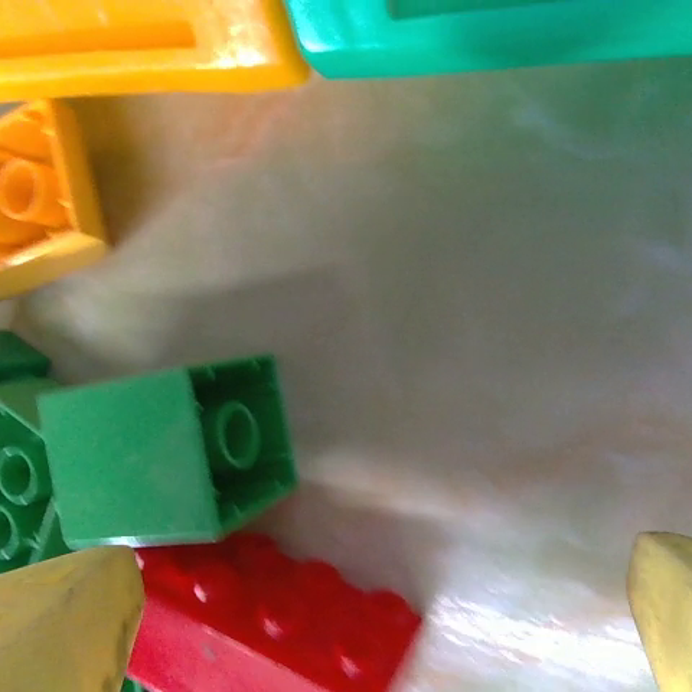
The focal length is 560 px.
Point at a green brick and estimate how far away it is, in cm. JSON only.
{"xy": [175, 454], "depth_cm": 10.2}
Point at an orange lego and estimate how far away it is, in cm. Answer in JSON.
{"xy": [2, 205], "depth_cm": 12.7}
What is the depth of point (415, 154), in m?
0.115
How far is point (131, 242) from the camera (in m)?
0.141
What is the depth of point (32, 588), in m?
0.075
